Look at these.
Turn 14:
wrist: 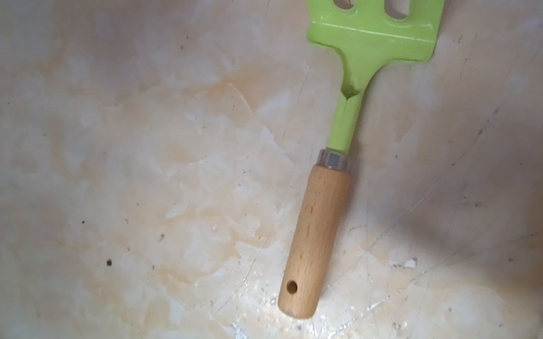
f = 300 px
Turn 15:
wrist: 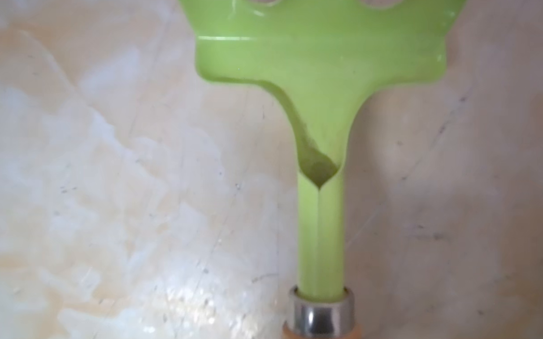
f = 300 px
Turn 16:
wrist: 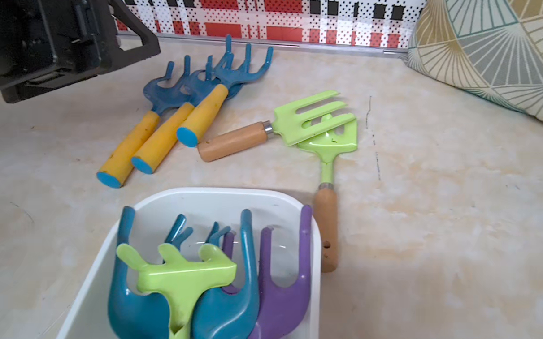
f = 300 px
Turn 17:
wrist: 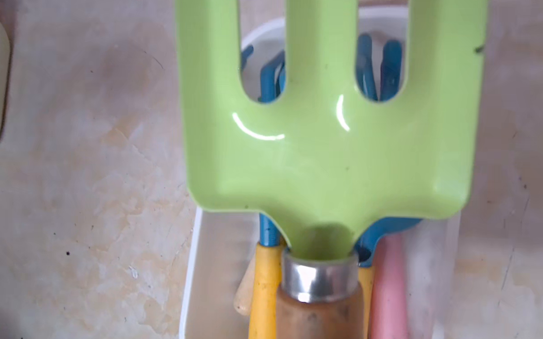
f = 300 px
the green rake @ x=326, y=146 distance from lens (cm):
7.0
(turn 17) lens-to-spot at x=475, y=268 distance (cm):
17.8
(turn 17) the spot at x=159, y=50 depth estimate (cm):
36.8
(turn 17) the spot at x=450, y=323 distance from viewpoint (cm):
18.0
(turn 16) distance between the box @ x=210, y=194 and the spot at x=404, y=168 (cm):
22.4
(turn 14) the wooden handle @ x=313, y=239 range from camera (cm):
15.8
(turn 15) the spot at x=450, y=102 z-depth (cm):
10.2
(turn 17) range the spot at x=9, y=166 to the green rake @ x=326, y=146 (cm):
56.1
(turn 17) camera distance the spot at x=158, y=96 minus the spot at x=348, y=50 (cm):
29.1
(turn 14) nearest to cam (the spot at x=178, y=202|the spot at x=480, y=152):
spot at x=480, y=152
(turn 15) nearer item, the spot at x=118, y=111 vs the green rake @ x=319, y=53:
green rake @ x=319, y=53
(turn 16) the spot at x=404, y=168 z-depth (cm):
34.2
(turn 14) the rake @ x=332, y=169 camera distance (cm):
16.1
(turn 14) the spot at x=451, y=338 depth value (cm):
14.6
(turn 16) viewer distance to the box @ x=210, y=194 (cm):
26.7
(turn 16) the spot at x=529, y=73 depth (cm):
31.0
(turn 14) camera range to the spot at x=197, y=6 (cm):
22.3
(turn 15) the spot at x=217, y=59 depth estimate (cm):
9.5
